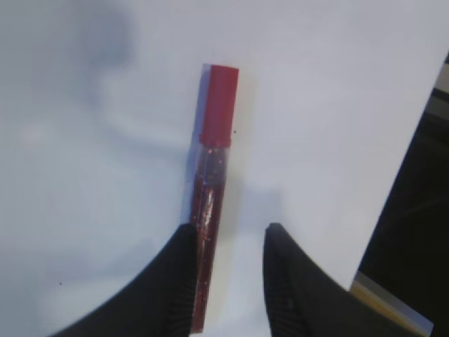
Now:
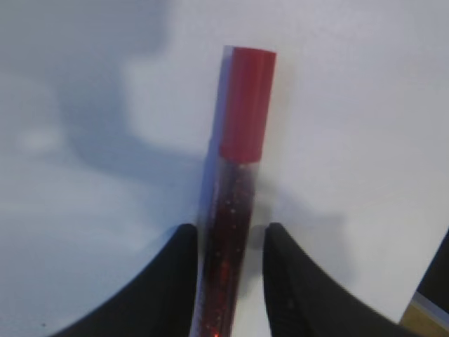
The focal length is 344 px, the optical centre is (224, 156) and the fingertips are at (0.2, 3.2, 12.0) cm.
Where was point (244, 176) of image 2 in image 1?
[218, 159]
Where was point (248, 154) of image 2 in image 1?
[221, 141]
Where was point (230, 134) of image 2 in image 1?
[207, 126]
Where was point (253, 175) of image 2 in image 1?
[224, 160]
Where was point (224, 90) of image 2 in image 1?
[202, 95]
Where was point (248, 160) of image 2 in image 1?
[221, 145]
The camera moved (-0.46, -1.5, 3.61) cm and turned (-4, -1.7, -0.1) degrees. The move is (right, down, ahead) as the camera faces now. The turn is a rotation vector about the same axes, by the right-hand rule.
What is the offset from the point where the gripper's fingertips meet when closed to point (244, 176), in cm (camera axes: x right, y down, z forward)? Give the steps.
Same point in image 1: (218, 159)
Lens distortion: small
Corrected for the turn = (218, 159) rotated by (4, 1.7, 0.1) degrees = (228, 135)
Shift in y = 135 - 176 = -41 px
Pixels from centre = 135 - 156 = -21 px
Depth = (focal length × move down - pixels from centre × move ahead) / shift = (344 × (-1.5) - (-21) × 3.61) / (-41) = (-516 - (-75.81)) / (-41) = -440.19 / (-41) = 10.7 cm
Right of the camera = (x - centre x) × depth / focal length = (244 - 224) × 10.7 / 344 = 0.6 cm
Down from the camera = (y - centre y) × depth / focal length = (176 - 156) × 10.7 / 344 = 0.6 cm
From the fingertips = (right, down, depth) - fingertips = (0.6, 0.6, 10.7) - (0.2, 3.2, 12.0) = (0.4, -2.6, -1.3) cm
Would the fingertips close on that exact spot? no
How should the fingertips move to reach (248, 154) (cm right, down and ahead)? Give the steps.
Same point in image 1: (221, 141)
Lens distortion: small
Corrected for the turn = (221, 141) rotated by (4, 1.7, 0.1) degrees = (231, 117)
Shift in y = 117 - 154 = -37 px
Pixels from centre = 117 - 156 = -39 px
Depth = (focal length × move down - pixels from centre × move ahead) / shift = (344 × (-1.5) - (-39) × 3.61) / (-37) = (-516 - (-140.79)) / (-37) = -375.21 / (-37) = 10.1 cm
Right of the camera = (x - centre x) × depth / focal length = (248 - 224) × 10.1 / 344 = 0.7 cm
Down from the camera = (y - centre y) × depth / focal length = (154 - 156) × 10.1 / 344 = -0.1 cm
From the fingertips = (right, down, depth) - fingertips = (0.7, -0.1, 10.1) - (0.2, 3.2, 12.0) = (0.5, -3.3, -1.9) cm
Would the fingertips close on that exact spot? no
